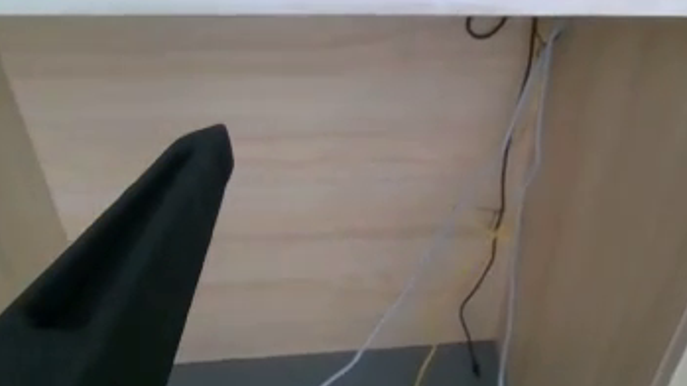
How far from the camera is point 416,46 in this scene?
0.812m

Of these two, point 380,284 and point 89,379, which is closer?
point 89,379

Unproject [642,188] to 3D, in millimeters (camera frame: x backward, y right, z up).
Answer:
(-615, 300, 4)

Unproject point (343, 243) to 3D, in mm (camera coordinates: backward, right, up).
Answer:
(-1035, 1, -80)

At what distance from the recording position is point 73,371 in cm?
7.8

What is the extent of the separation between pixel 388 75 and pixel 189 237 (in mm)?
748

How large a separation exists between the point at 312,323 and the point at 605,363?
1.835ft

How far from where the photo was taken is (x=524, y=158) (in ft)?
3.020

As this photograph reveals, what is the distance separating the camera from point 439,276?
1085mm

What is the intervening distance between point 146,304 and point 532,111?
0.830 metres

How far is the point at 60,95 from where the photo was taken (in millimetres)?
861

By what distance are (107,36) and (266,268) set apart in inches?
17.12

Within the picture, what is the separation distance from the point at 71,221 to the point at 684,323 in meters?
0.835

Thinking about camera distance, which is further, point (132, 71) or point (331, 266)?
point (331, 266)

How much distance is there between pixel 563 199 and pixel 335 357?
54.5cm

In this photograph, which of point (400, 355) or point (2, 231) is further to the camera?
point (400, 355)

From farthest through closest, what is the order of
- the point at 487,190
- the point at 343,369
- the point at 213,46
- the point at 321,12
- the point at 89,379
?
the point at 343,369, the point at 487,190, the point at 213,46, the point at 321,12, the point at 89,379

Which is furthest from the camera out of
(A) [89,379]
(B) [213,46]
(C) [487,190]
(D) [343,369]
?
(D) [343,369]

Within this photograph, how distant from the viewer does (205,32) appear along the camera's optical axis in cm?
80.9

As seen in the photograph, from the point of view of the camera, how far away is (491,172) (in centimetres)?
94.4

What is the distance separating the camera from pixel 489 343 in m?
1.174

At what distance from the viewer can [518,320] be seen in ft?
3.403

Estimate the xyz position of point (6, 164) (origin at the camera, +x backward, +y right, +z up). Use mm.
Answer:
(-855, -412, 36)
